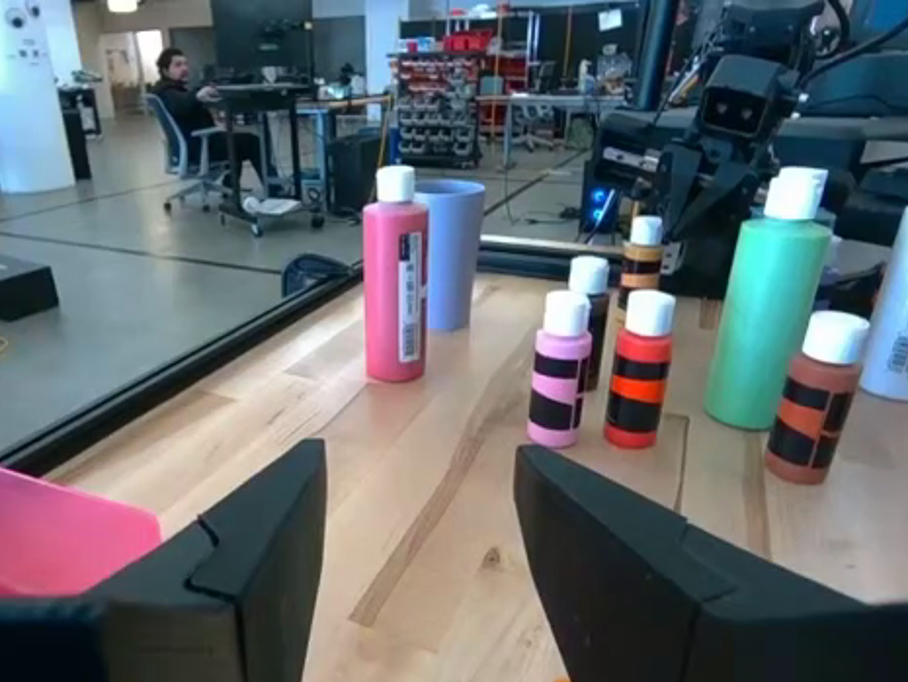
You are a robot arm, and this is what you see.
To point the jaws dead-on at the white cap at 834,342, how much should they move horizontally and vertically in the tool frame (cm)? Move 24.1 cm to the right and 5.2 cm down.
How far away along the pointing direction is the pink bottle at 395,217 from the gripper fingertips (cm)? Roughly 35.7 cm.
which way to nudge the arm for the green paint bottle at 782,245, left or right I'm going with right.
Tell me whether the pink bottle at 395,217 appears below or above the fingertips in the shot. The pink bottle at 395,217 appears above the fingertips in the shot.
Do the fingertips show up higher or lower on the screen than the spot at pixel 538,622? The fingertips are higher in the image.
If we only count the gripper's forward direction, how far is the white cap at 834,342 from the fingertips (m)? 0.223 m more.
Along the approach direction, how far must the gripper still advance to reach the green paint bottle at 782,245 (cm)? Around 28.5 cm to go.
